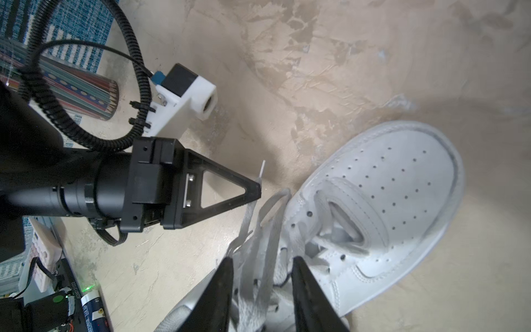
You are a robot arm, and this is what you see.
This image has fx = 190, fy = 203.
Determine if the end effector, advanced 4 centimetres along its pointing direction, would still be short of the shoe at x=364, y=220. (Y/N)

N.

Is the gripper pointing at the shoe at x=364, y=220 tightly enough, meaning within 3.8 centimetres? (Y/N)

N.

